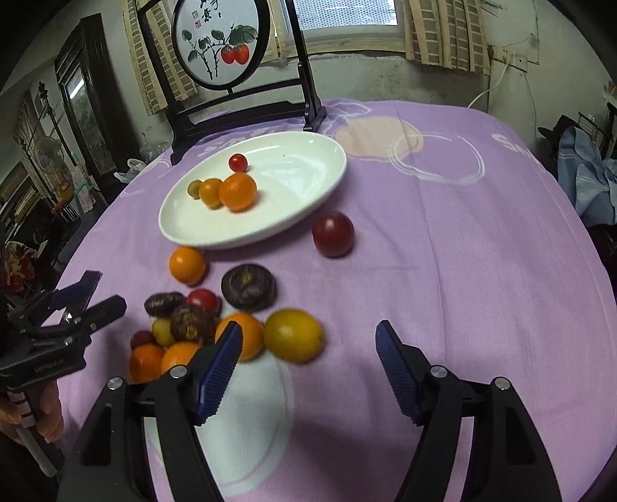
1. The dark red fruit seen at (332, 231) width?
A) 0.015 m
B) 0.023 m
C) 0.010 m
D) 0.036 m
D) 0.036 m
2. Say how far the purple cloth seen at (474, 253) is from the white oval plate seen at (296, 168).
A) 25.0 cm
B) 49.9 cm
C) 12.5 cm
A) 25.0 cm
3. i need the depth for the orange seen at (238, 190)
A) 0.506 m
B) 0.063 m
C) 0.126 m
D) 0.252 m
D) 0.252 m
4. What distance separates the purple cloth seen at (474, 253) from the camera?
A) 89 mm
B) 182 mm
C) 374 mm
B) 182 mm
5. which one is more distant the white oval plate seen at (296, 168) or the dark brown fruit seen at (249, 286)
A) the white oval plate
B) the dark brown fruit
A) the white oval plate
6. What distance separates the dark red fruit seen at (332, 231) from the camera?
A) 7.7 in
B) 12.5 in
A) 7.7 in
